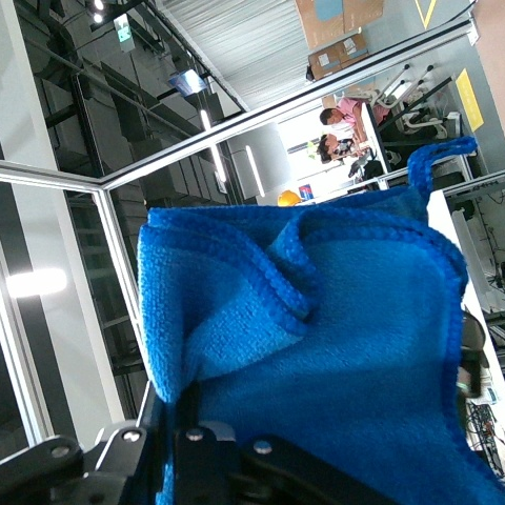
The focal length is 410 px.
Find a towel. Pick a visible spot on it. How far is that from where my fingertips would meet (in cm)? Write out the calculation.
Where the fingertips would meet: pixel (173, 402), depth ≈ 16.4 cm
Towel: pixel (310, 318), depth ≈ 14.1 cm
Ahead = object depth − fingertip depth = 14.1 − 16.4 = -2.3 cm
Right of the fingertips ≈ 4.9 cm
Down from the fingertips ≈ -3.8 cm
Straight-line distance = √(ahead² + right² + down²) = √((-2.3)² + 4.9² + (-3.8)²) = 6.6 cm
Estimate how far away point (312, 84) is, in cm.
107.4
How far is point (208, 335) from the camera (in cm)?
13.7
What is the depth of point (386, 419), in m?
0.14
